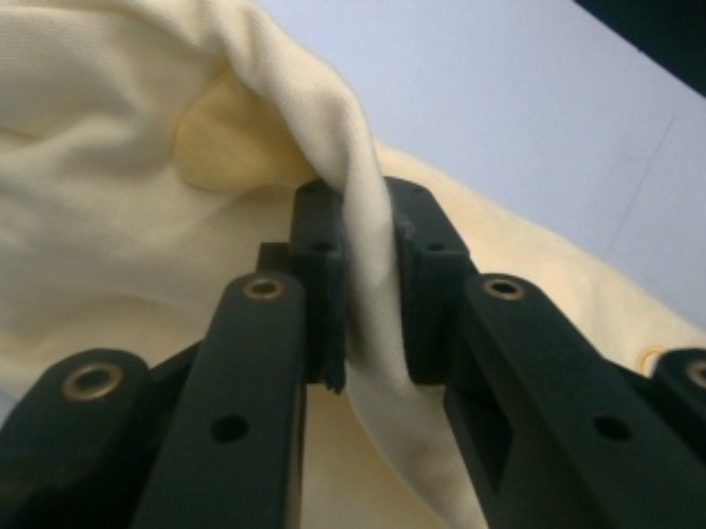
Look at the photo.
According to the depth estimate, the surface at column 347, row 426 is seventeen centimetres from the camera.
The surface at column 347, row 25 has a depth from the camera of thirty centimetres.
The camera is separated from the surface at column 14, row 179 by ten centimetres.
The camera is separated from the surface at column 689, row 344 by twenty-five centimetres.
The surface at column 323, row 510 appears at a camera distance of sixteen centimetres.
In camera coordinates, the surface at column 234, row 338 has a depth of seven centimetres.
